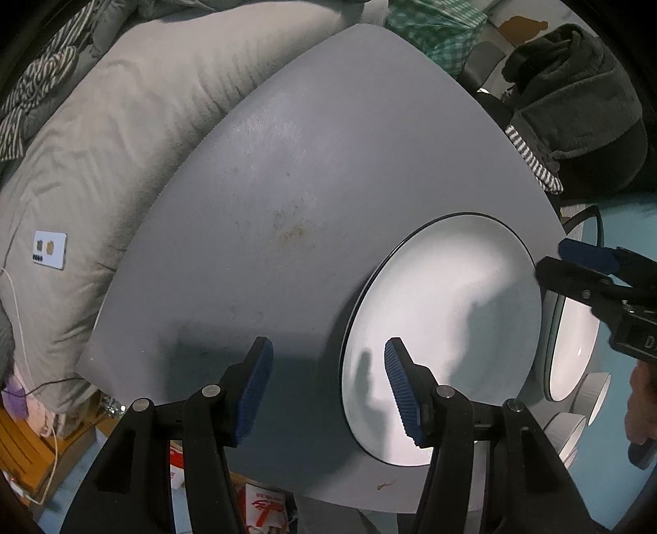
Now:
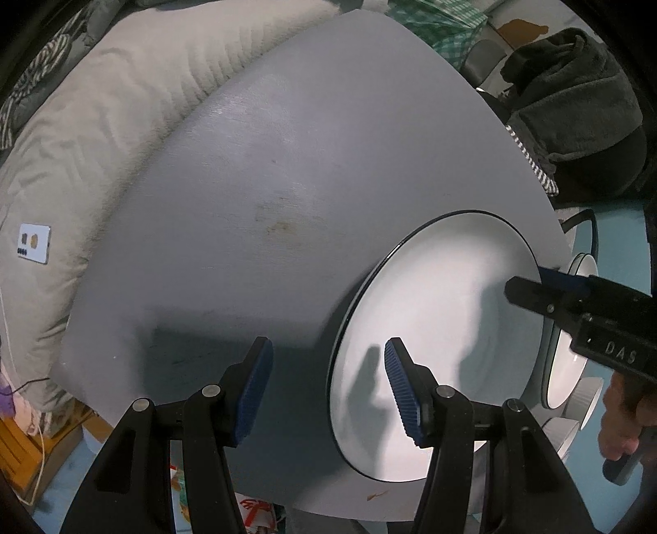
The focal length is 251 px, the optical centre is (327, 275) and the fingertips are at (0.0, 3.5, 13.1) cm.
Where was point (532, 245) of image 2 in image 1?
[529, 246]
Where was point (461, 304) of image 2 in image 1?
[461, 303]
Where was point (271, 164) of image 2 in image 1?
[283, 176]
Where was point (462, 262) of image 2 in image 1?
[460, 261]
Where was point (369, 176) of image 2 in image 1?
[371, 182]
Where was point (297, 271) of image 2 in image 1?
[305, 273]
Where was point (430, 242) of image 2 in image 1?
[428, 242]
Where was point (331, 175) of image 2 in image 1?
[336, 184]
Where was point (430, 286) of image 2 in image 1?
[427, 285]
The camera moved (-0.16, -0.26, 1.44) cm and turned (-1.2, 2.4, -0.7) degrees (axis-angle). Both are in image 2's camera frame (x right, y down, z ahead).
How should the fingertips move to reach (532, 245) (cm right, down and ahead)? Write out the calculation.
Match in image 1: (529, 246)
Lens distortion: significant, but it mostly cancels in the depth
Corrected for the turn = (529, 246) rotated by (1.2, -2.4, 0.7) degrees = (513, 244)
Disparity in x = 513 − 532 = -19 px
Pixels from centre = 513 − 327 = 186 px
Depth = (focal length × move right − pixels from centre × move ahead) / disparity = (251 × (-0.16) − 186 × 1.44) / (-19) = (-40.16 − 267.84) / (-19) = -308 / (-19) = 16.2 cm
Right of the camera ≈ 17.7 cm
Down from the camera ≈ -2.6 cm
From the fingertips = (right, down, depth) − fingertips = (17.7, -2.6, 16.2) − (0.0, 3.5, 13.1) = (17.7, -6.1, 3.1) cm
Between the fingers? no
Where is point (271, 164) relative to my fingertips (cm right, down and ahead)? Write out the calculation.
Match in image 1: (283, 176)
Lens distortion: small
Corrected for the turn = (283, 176) rotated by (1.2, -2.4, 0.7) degrees = (273, 168)
Disparity in y = 168 − 164 = 4 px, too small to triangulate
Depth ≈ 11.8 cm
Right of the camera ≈ -2.9 cm
Down from the camera ≈ -5.7 cm
From the fingertips = (right, down, depth) − fingertips = (-2.9, -5.7, 11.8) − (0.0, 3.5, 13.1) = (-2.9, -9.2, -1.3) cm
Between the fingers? no
